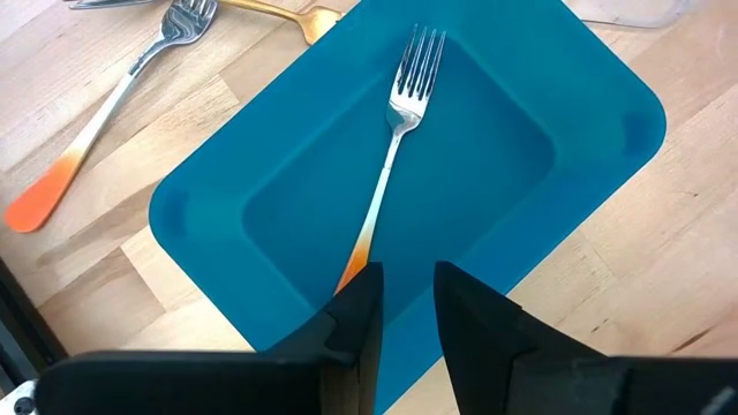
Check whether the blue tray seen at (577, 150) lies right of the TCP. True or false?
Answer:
true
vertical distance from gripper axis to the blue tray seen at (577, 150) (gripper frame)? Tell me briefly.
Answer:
Approximately 1.8 centimetres up.
